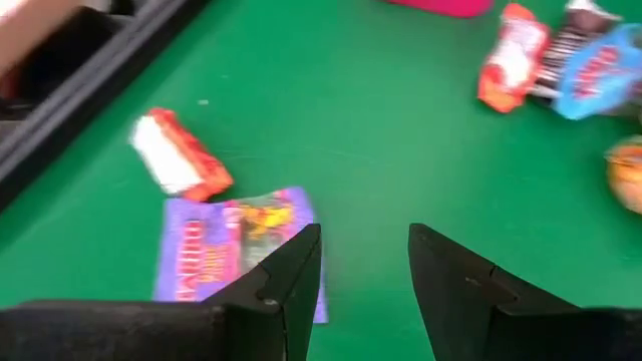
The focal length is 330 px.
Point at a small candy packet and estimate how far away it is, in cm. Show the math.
Position in the image: (512, 66)
Opposite edges: (492, 52), (538, 69)
Size in the image = sqrt((538 - 492)^2 + (69 - 52)^2) = 49 px
Actual size ≈ 3.0 cm
Depth = focal length * actual size / size in the image = 330 * 3.0 / 49 = 20.2 cm
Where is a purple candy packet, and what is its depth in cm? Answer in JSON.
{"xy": [222, 236], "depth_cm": 18.4}
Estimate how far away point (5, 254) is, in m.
0.20
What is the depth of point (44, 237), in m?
0.20
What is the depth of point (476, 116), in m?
0.21
